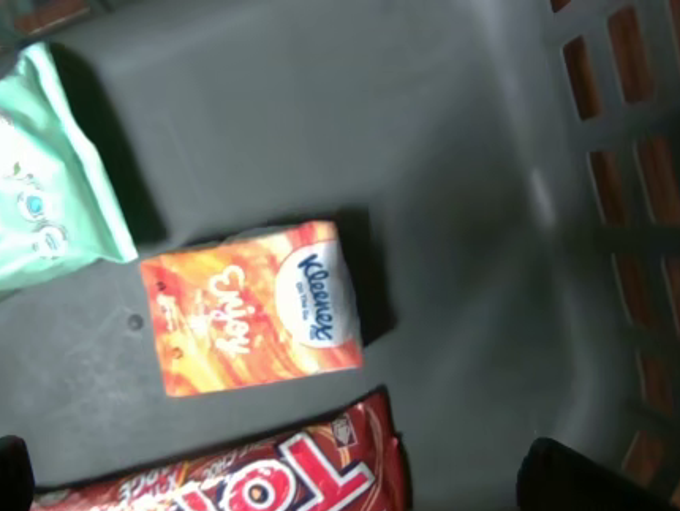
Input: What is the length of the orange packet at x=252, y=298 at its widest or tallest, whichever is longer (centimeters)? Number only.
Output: 7.3
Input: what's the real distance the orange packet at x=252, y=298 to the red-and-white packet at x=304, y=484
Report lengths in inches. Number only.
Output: 3.0
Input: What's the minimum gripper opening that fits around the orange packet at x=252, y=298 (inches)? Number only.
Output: 2.0
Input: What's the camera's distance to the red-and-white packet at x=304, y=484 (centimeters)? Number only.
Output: 19.8
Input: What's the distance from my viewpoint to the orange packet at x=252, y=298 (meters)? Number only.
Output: 0.179
